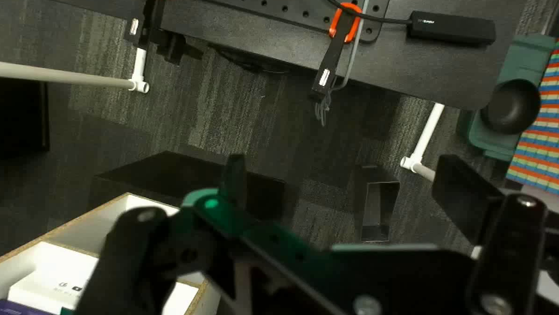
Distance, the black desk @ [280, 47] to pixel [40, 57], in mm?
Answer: about 916 millimeters
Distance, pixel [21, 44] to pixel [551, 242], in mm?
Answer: about 1263 millimeters
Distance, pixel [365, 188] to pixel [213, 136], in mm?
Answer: about 463 millimeters
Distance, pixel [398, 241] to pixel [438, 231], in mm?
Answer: about 117 millimeters
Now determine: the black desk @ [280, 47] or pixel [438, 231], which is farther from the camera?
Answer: pixel [438, 231]
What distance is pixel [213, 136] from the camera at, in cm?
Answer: about 102.0 centimeters
